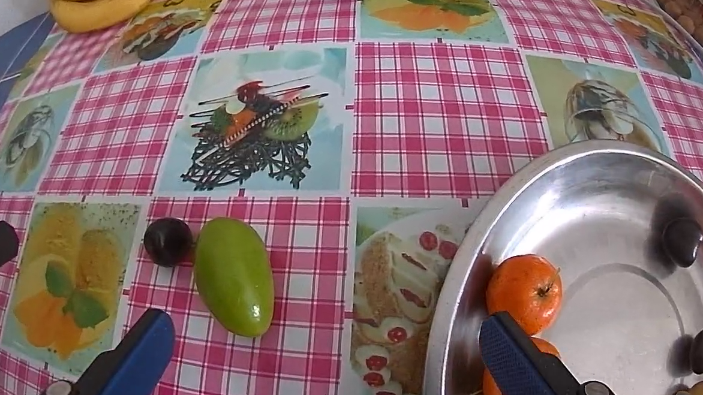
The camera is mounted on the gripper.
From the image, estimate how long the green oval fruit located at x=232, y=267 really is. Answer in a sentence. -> The estimate for the length of the green oval fruit located at x=232, y=267 is 51 millimeters.
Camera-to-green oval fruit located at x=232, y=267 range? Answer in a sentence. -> Seen from the camera, the green oval fruit located at x=232, y=267 lies at a depth of 153 millimeters.
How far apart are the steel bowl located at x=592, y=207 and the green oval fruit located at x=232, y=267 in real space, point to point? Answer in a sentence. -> As the crow flies, the steel bowl located at x=592, y=207 to the green oval fruit located at x=232, y=267 is 192 millimeters.
